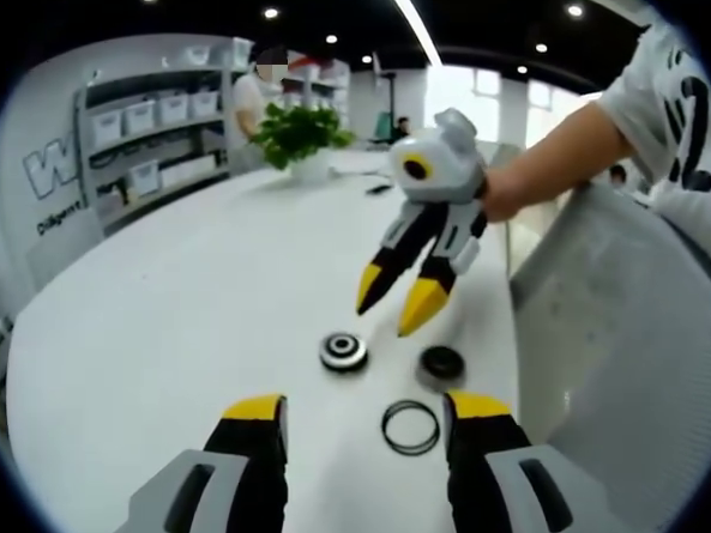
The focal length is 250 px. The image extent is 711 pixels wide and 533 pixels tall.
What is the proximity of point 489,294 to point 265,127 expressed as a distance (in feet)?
2.695

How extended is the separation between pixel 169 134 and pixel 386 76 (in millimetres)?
2096

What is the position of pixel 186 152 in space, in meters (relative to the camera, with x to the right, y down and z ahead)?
(-1.848, -1.267, 2.139)

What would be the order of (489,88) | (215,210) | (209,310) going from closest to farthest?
(209,310) < (215,210) < (489,88)

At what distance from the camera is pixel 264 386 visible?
0.196m

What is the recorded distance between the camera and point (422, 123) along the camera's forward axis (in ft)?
13.972

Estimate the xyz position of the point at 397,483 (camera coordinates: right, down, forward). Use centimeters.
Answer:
(2.7, 14.5, 12.4)

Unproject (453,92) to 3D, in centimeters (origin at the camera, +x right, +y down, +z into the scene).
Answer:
(185.2, -338.3, 381.6)

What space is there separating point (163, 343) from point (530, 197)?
18.37 inches

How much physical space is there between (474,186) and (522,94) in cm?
545.3

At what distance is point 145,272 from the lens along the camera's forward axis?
0.380 metres

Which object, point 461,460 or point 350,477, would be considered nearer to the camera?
point 461,460

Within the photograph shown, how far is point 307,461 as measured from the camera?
139mm

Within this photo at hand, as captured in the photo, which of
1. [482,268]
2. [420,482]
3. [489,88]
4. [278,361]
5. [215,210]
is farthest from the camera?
[489,88]

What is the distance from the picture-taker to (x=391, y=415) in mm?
173

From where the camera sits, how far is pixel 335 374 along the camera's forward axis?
0.688ft

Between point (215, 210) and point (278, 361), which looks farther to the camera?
point (215, 210)

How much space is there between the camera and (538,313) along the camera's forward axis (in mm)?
260

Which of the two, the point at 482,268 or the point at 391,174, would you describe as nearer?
the point at 482,268

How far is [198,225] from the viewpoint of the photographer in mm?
579

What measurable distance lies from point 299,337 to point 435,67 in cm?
555.4

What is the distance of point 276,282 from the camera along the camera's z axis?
1.105ft

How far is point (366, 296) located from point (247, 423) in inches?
6.48
